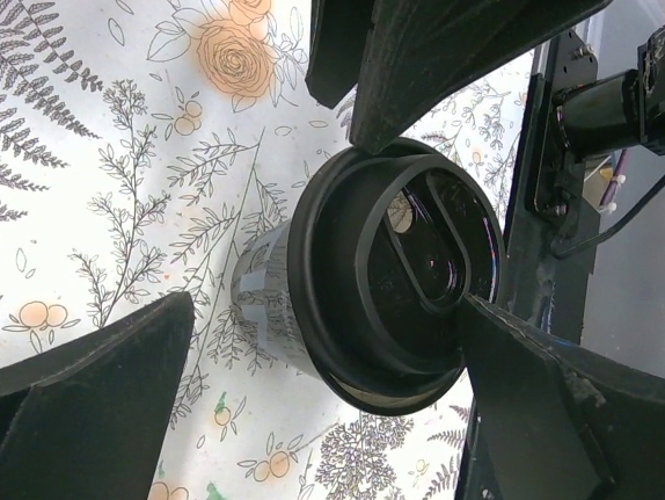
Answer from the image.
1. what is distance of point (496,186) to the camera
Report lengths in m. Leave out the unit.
0.354
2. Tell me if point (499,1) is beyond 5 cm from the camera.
yes
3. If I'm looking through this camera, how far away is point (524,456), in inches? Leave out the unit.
3.9
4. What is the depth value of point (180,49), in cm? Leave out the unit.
22.0
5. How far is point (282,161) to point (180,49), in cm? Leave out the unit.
7.4
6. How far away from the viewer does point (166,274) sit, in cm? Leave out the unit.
20.8
